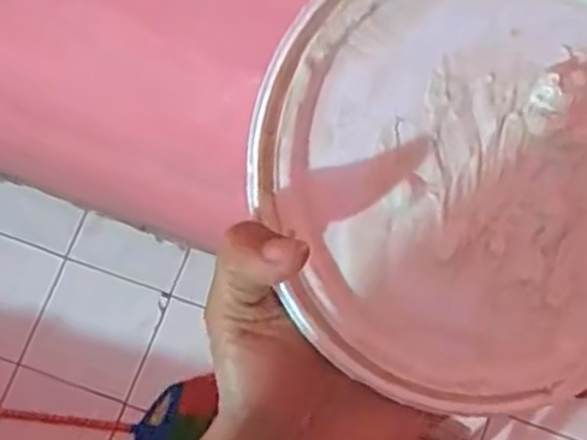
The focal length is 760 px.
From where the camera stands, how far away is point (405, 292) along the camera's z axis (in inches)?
10.85

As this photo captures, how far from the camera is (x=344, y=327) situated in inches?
10.69

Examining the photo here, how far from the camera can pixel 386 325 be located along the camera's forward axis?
27.5cm

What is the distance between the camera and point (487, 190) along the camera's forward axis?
0.28m

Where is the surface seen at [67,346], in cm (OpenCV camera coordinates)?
(-63.6, 36.3, 227.3)

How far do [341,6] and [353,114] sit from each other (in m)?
0.04

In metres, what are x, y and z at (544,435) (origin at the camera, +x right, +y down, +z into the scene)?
(0.671, 0.578, 1.958)

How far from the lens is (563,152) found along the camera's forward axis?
0.897ft

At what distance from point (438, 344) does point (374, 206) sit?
5.7 cm

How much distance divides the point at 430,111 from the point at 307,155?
48 mm

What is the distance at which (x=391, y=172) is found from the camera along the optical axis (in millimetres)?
273

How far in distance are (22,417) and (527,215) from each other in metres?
2.17

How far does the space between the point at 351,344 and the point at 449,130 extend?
86 millimetres

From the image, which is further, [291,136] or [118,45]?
[118,45]

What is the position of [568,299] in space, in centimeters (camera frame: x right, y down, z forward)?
(10.7, 3.1, 28.3)

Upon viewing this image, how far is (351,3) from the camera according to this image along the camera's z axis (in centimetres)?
26.2

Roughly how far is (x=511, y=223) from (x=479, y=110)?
0.04 meters

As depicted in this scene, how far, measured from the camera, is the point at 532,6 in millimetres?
271

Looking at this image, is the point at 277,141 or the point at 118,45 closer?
the point at 277,141

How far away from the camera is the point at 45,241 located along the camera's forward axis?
2.23 m

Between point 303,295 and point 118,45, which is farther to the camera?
point 118,45
